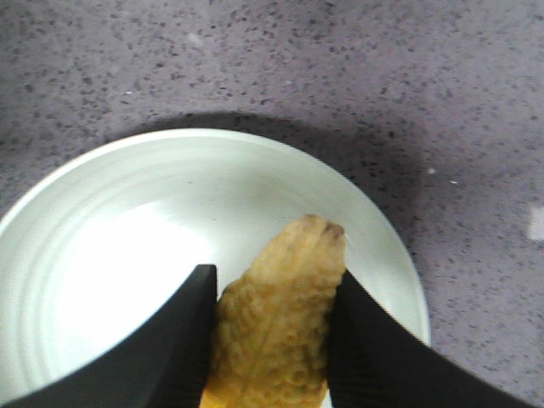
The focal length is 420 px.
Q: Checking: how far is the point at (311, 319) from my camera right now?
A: It's 0.087 m away.
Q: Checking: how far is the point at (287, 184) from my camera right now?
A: It's 0.158 m away.
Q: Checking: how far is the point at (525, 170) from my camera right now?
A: It's 0.197 m away.
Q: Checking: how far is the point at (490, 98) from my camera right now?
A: It's 0.190 m away.
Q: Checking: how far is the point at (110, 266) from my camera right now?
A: It's 0.175 m away.
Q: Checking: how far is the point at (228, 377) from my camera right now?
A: It's 0.099 m away.
